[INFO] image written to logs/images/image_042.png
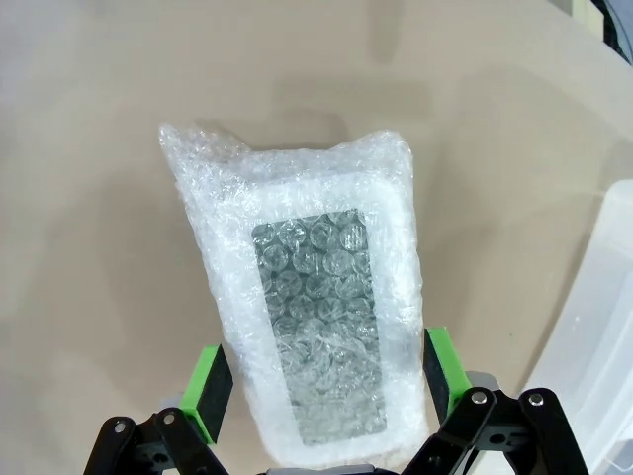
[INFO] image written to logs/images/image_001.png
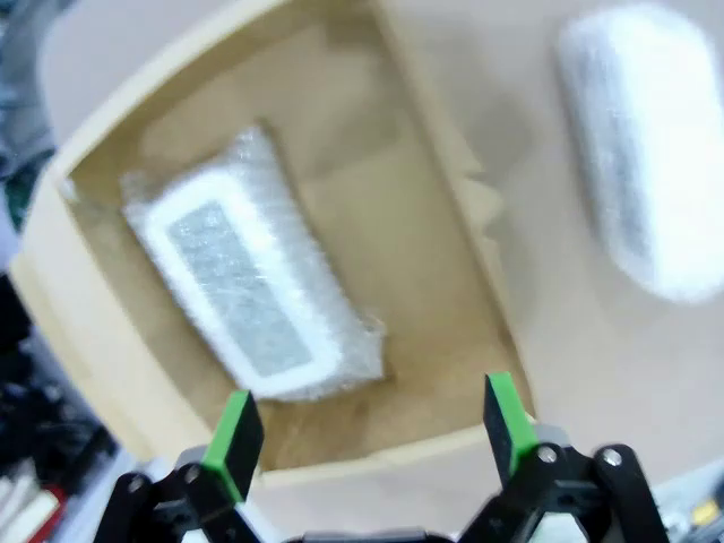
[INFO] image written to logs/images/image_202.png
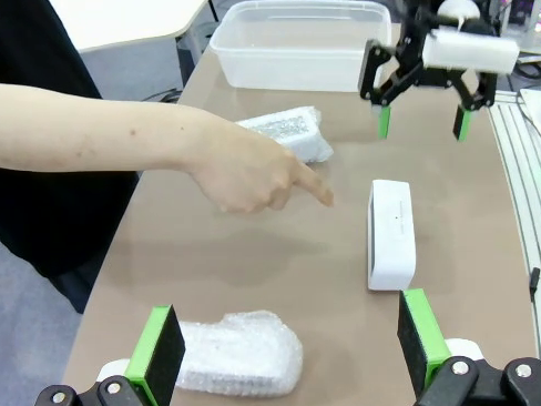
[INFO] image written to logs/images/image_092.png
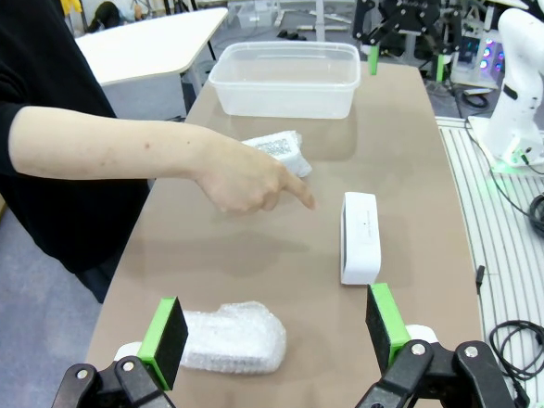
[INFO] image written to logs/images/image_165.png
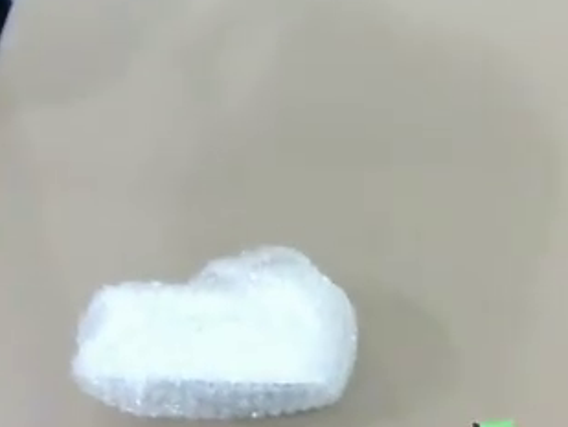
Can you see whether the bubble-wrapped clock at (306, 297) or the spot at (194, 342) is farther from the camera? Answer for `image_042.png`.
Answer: The spot at (194, 342), by depth.
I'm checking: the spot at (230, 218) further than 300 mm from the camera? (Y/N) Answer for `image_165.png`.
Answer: Y.
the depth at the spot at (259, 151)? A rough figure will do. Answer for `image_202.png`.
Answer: 392 mm, roughly.
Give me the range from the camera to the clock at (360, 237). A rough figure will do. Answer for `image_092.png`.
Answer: Depth: 456 mm.
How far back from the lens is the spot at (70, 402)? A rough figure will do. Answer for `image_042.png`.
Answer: Its depth is about 190 mm.
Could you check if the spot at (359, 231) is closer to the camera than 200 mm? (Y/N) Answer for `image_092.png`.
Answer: N.
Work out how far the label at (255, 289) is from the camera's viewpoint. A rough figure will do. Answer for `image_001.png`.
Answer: Somewhere near 218 mm.
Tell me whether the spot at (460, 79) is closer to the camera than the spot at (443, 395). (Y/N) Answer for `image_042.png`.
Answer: N.
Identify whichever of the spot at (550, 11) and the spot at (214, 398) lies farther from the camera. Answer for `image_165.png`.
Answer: My answer is the spot at (550, 11).
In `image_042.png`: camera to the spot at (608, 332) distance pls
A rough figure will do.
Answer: The camera is 156 mm from the spot at (608, 332).
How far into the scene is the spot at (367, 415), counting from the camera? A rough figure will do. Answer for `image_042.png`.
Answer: Its depth is about 147 mm.
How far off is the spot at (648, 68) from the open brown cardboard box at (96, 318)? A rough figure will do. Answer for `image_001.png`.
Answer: approx 319 mm
